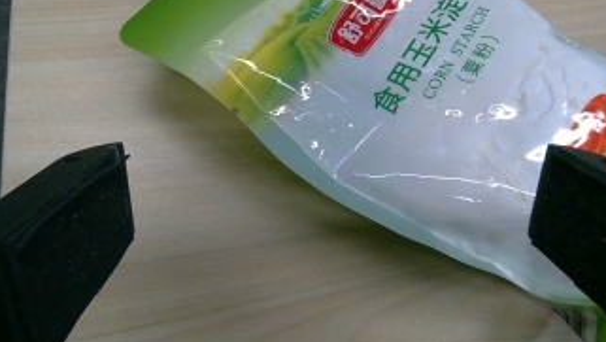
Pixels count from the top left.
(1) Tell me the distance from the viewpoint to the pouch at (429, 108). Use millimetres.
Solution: about 150mm
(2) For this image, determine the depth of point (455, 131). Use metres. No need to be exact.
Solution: about 0.15m
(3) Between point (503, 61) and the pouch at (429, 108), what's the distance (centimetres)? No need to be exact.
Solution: about 3cm
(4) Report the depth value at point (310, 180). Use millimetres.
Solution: about 141mm
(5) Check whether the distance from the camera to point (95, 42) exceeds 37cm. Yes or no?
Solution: no
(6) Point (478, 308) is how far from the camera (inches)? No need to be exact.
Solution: about 6in
